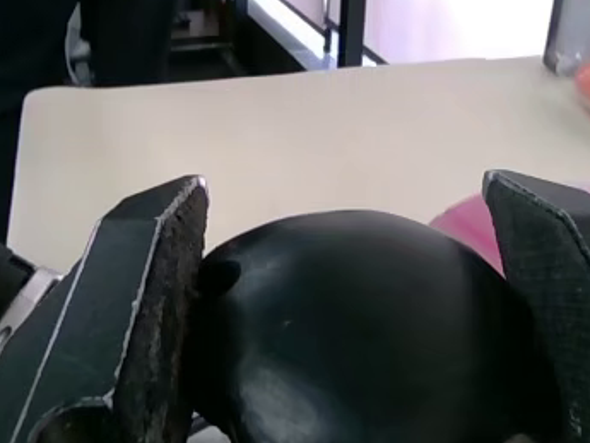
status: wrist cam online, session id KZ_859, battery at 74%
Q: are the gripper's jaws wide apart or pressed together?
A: they're wide apart.
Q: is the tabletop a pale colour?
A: yes, it's pale cream
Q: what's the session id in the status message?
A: KZ_859
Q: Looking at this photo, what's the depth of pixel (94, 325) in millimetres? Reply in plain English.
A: 64 millimeters or so.
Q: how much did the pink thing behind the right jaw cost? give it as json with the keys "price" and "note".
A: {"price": null, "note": "can't tell the price from a photo"}
